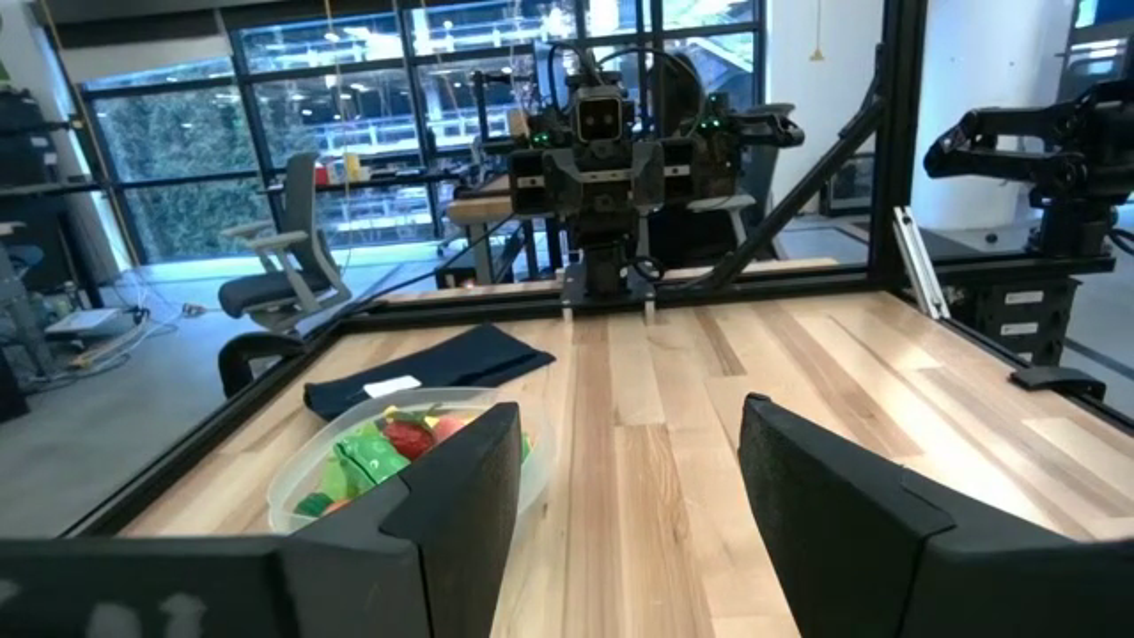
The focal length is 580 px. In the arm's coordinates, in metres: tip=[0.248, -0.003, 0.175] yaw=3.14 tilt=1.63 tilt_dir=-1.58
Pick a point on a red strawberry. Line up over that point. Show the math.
Red strawberry: pixel (411, 436)
Where the gripper would land: below the image
Error right in the image ≈ -0.137 m
Error up in the image ≈ 0.268 m
Image right, in the arm's axes = (cos(yaw), sin(yaw)) = (cos(3.14), sin(3.14)) = (-1.000, 0.002)
Image up, in the arm's axes = (-sin(yaw), cos(yaw)) = (-0.002, -1.000)
Move = error right * image right + error up * image up = -0.137 * (-1.000, 0.002) + 0.268 * (-0.002, -1.000) = (0.136, -0.268) m
Goal = tip + move = (0.248, -0.003) + (0.136, -0.268) = (0.384, -0.271) m
Length of the move = sqrt(0.136^2 + (-0.268)^2) = 0.301 m
Lined up before the move (within 0.02 m)? 0.301 >= 0.02, so no
